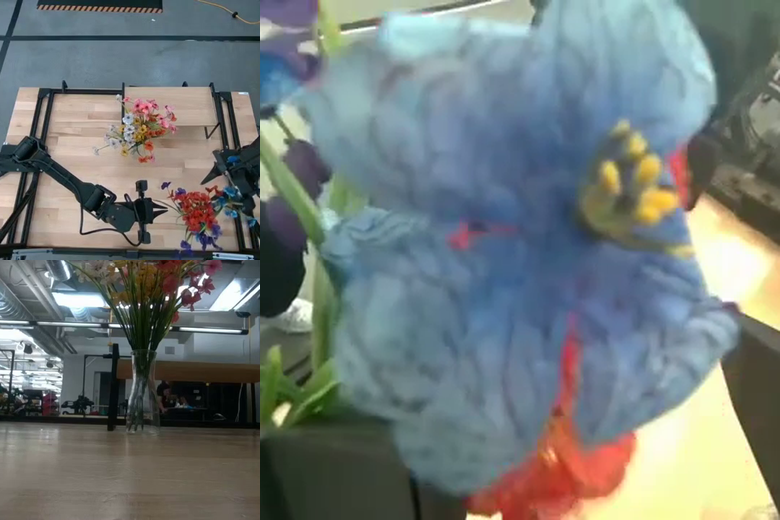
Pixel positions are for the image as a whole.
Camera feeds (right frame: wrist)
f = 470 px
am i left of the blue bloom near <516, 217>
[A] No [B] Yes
A
